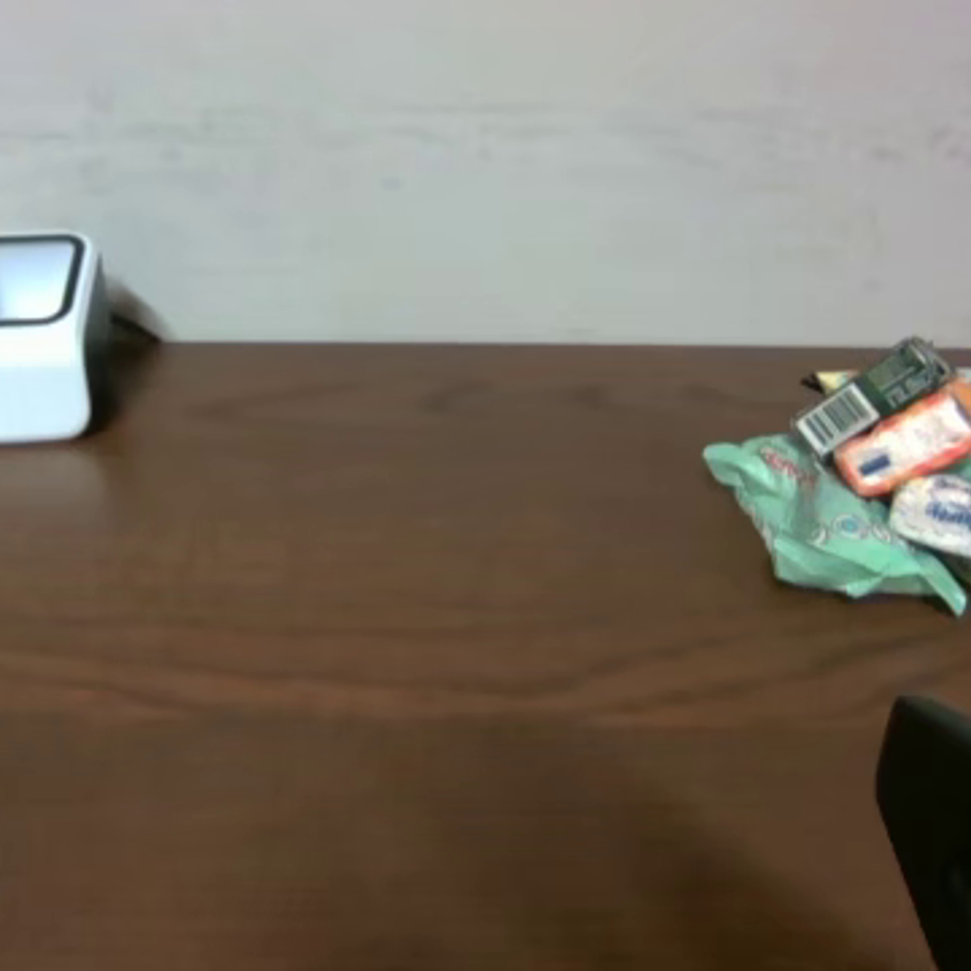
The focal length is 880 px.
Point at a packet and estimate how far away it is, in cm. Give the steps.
Position in the image: (837, 551)
Edges: (784, 582), (862, 500)
Size in pixels = sqrt((862 - 784)**2 + (582 - 500)**2) = 113 px
Real size ~ 4.8 cm
Depth = focal length * real size / size in pixels = 880 * 4.8 / 113 = 37.4 cm
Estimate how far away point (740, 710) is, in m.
0.32
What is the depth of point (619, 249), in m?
0.57
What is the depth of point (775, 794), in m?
0.29
